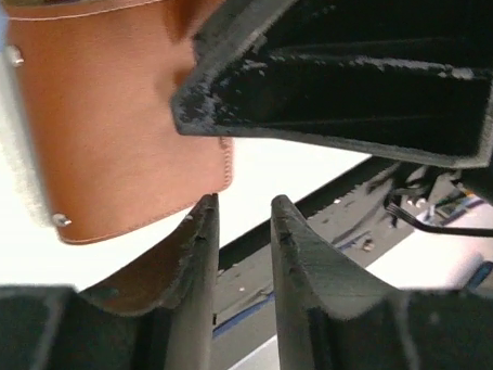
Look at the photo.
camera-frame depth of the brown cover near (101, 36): 15.0 cm
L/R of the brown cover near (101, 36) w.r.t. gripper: Left
